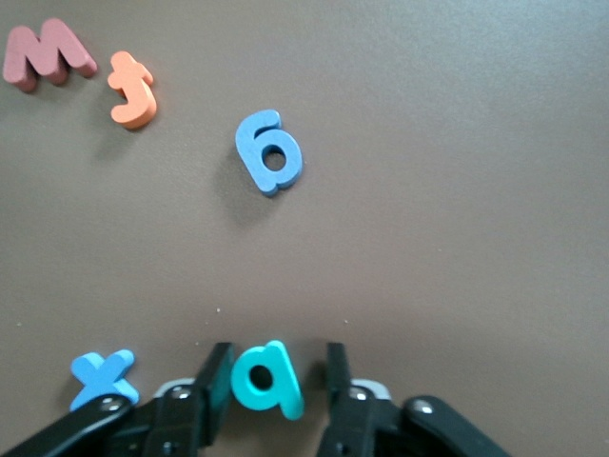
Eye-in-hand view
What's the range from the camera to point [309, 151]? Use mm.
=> 167mm
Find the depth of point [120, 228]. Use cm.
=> 16.3cm
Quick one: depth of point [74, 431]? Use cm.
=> 9.7cm
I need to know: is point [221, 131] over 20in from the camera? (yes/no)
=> No
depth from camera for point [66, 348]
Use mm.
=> 159mm
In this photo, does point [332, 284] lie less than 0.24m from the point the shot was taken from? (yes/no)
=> Yes
